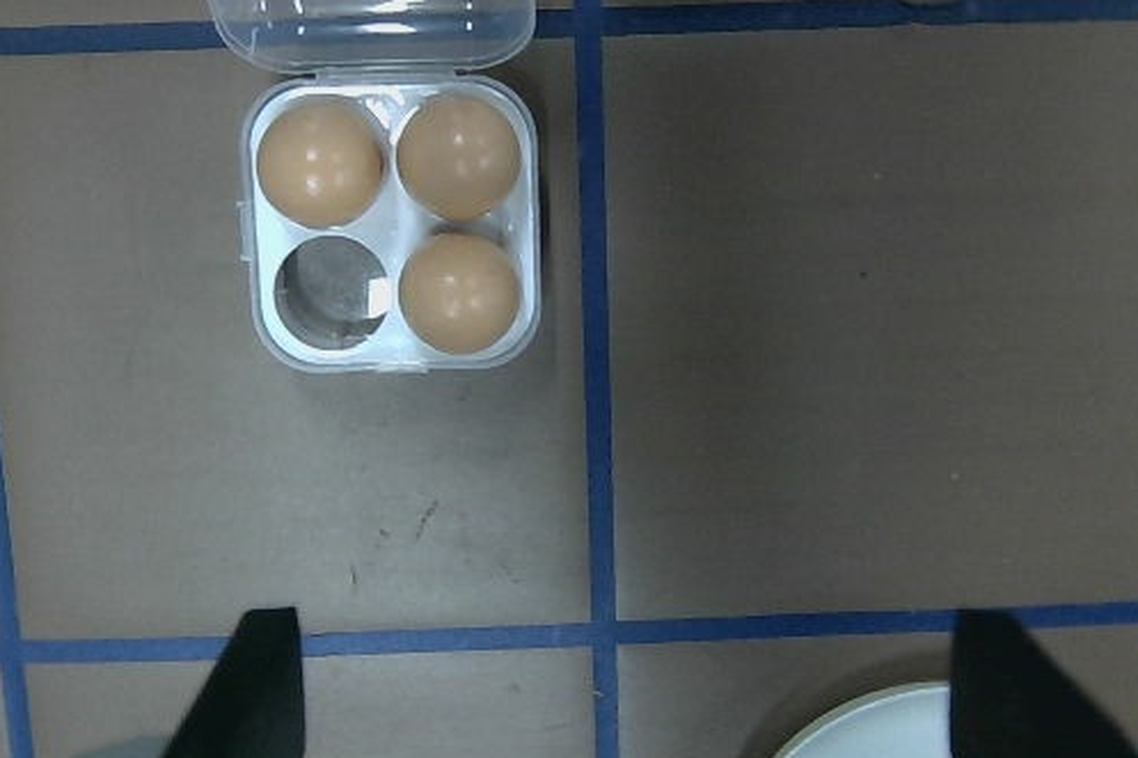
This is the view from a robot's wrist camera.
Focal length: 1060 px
**width of the brown egg at (459, 280)? (in m)**
0.040

